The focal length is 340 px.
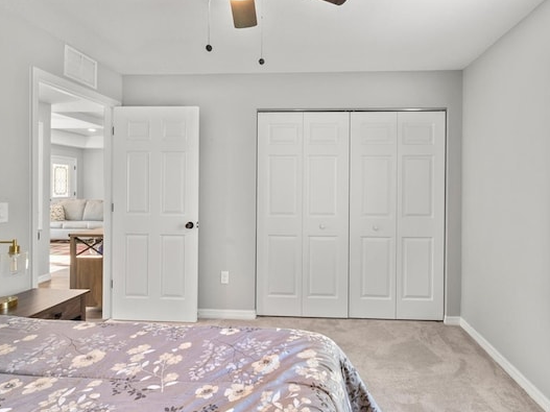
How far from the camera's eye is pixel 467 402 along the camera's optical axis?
198cm

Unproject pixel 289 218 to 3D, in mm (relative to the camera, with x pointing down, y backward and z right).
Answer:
(122, -3320, 149)

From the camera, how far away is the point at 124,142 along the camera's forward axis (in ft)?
10.7

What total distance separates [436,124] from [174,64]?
8.24 feet

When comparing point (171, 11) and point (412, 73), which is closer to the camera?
point (171, 11)

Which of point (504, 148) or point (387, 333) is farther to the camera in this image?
point (387, 333)

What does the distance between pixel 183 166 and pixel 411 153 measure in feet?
7.16

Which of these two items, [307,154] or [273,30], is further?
[307,154]

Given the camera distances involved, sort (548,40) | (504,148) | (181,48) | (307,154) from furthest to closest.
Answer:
(307,154) → (181,48) → (504,148) → (548,40)

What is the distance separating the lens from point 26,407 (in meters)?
0.98

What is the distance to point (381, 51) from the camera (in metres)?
2.69

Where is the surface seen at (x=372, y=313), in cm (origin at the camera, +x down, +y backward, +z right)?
(105, -325, 95)

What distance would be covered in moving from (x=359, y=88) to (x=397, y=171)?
0.88 m

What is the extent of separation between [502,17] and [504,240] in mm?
1516

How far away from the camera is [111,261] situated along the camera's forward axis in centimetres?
334

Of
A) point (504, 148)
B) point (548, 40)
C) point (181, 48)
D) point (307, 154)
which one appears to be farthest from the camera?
point (307, 154)

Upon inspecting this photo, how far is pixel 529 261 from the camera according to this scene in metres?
2.07

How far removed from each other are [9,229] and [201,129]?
1754mm

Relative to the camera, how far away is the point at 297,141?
10.8 ft

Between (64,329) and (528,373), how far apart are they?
8.60ft

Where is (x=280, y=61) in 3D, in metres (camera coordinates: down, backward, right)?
(-1.28, -2.94, 0.05)

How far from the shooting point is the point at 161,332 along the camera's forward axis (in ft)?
4.83

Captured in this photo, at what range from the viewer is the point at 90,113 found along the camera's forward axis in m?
5.82
